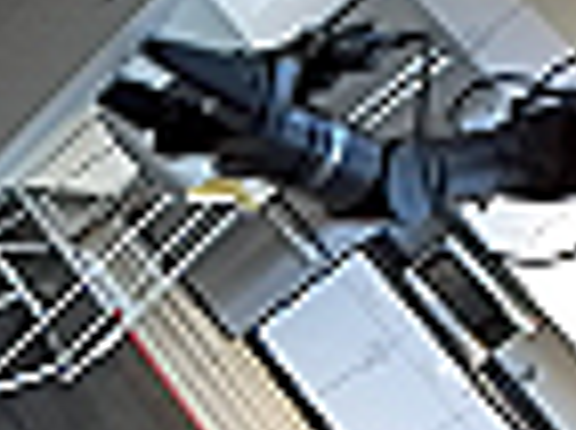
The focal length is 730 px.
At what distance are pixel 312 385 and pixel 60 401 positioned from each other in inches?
81.67

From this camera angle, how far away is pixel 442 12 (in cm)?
405.3

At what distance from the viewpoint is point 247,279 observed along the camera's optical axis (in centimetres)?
390.3

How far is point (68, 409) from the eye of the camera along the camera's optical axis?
7.019ft

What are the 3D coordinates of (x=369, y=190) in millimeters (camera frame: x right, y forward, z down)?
(49, 488, -15)

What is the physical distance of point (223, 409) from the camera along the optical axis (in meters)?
3.246

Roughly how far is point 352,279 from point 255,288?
537mm

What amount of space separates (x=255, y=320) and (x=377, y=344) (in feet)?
2.097

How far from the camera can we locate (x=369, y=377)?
3.942 metres

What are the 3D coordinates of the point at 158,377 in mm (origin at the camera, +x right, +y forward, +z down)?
(-523, 2906, 662)

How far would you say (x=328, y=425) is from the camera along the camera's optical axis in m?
3.945

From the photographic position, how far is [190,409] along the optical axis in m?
2.952

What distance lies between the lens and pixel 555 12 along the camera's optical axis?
13.155 feet

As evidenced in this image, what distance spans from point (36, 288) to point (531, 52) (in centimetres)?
271.6

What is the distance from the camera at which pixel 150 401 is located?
105.52 inches

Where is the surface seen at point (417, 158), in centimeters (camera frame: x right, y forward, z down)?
(8.4, 52.4, -3.7)
